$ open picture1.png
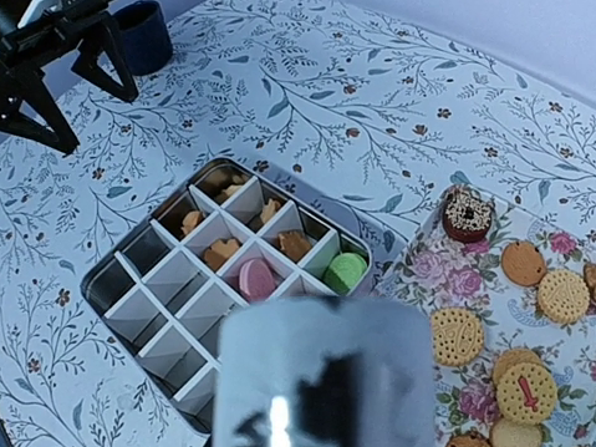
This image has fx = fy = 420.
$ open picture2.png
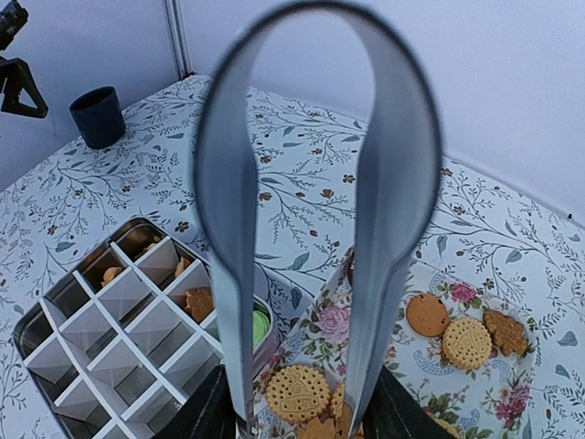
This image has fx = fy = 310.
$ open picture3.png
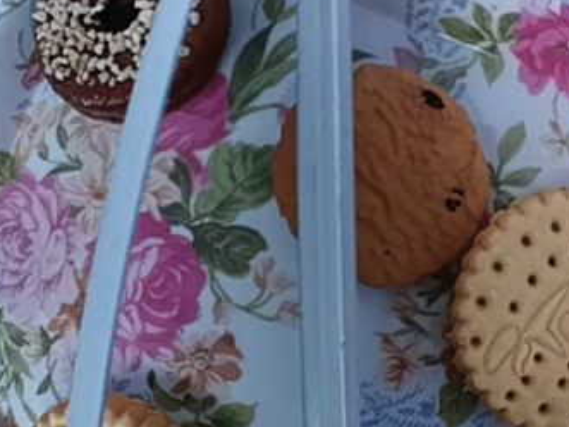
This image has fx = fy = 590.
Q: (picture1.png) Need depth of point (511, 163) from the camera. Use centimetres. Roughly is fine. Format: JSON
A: {"answer_cm": 39}
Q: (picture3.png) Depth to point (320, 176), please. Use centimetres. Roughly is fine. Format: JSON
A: {"answer_cm": 9}
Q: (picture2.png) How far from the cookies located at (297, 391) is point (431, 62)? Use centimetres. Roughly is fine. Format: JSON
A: {"answer_cm": 44}
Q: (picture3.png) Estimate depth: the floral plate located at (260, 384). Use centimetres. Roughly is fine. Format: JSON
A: {"answer_cm": 12}
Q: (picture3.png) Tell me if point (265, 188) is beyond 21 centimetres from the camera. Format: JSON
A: {"answer": false}
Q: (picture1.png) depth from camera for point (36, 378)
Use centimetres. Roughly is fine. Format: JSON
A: {"answer_cm": 34}
